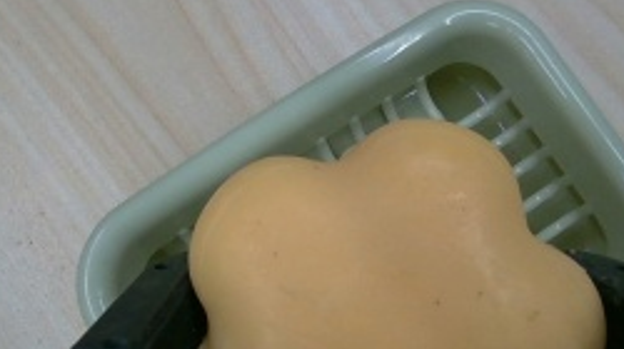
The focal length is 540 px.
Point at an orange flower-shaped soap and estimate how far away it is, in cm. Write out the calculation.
Pixel: (405, 340)
Endpoints: (211, 327), (603, 334)
Size in pixels = √((603 - 211)² + (334 - 327)²) = 392 px
Real size ≈ 5.6 cm
Depth = focal length · real size / size in pixels = 540 · 5.6 / 392 = 7.7 cm
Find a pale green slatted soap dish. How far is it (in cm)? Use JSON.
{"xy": [468, 68], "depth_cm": 13.8}
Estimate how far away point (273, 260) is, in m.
0.07
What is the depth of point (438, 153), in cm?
7.6
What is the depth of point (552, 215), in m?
0.14
